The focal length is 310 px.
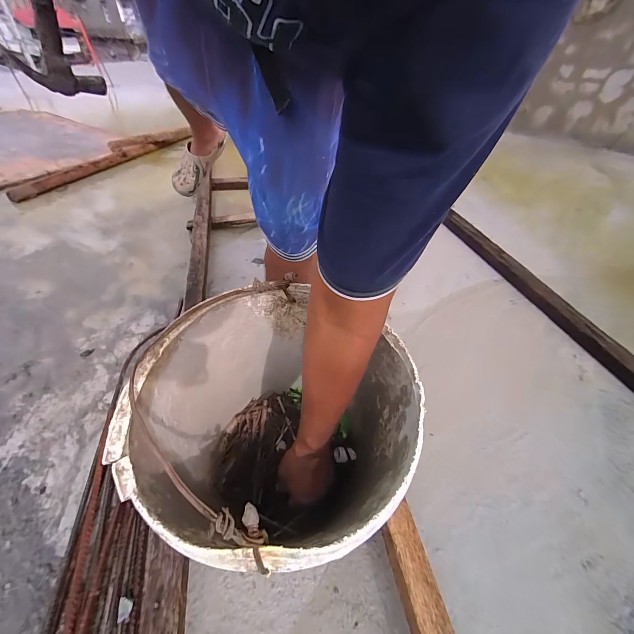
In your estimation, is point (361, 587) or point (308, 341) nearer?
point (308, 341)

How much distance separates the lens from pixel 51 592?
0.484 meters

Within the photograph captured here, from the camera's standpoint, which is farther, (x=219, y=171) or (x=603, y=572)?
(x=219, y=171)

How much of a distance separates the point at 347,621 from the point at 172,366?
1.573 ft

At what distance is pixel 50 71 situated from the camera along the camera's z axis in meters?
0.472

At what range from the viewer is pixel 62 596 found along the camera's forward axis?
47.2 centimetres

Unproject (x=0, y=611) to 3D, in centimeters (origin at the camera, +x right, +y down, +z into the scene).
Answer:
(-47.5, 44.3, 46.8)

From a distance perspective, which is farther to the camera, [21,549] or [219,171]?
[219,171]

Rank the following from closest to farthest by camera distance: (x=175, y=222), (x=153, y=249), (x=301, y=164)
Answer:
1. (x=301, y=164)
2. (x=153, y=249)
3. (x=175, y=222)

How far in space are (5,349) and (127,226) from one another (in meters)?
0.651

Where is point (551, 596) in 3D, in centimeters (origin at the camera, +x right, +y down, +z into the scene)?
(42.2, 50.4, 56.1)

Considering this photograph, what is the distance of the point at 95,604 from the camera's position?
465 mm

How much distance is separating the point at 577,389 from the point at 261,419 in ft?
2.798

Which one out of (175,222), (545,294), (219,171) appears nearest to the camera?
(545,294)

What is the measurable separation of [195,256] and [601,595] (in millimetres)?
1209

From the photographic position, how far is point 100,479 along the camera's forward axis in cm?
58.0

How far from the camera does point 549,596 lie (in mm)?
561

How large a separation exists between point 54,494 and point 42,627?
0.666 ft

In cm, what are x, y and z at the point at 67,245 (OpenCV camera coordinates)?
(-91.2, -26.3, 113.9)

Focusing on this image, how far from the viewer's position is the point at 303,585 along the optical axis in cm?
50.8

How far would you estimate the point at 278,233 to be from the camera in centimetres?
48.0

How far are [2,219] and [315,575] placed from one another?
1.637m

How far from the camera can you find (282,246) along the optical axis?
506 mm
